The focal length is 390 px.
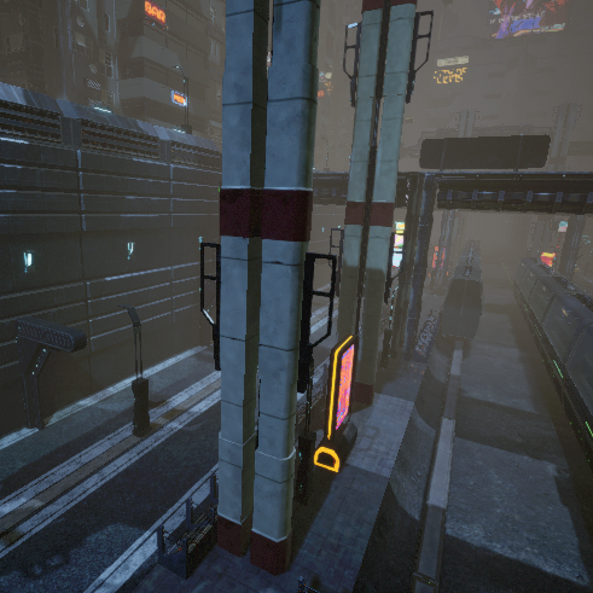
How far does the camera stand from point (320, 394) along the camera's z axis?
19.6 metres

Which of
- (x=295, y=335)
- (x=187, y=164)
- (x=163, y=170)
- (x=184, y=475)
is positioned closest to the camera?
(x=295, y=335)

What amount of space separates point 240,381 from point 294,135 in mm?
5937

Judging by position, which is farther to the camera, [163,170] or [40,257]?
[163,170]

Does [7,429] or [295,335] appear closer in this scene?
[295,335]

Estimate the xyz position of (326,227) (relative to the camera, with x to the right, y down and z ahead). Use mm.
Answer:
(3534, -8561, 48339)

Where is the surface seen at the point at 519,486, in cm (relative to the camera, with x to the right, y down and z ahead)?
(922, 790, 1679)

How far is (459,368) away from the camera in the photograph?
2691cm

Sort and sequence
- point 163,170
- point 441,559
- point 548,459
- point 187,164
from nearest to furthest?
point 441,559
point 548,459
point 163,170
point 187,164

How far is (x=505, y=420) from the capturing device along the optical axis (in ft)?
72.2

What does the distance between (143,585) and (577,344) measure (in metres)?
22.0

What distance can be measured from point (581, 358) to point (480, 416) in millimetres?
5792

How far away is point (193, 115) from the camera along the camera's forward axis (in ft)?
122

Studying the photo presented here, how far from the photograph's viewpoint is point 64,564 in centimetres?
1027

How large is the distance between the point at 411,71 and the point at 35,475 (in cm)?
2180

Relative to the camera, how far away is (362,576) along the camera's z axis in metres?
11.1

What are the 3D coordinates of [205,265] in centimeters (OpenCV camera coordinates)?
(-636, -218, 2634)

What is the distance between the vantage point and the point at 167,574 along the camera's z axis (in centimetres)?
1031

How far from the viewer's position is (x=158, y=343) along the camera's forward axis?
76.8 feet

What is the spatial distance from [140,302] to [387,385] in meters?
14.9

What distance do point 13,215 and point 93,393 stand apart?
378 inches

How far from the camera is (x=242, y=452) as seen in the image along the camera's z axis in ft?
33.4

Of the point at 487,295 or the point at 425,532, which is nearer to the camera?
the point at 425,532
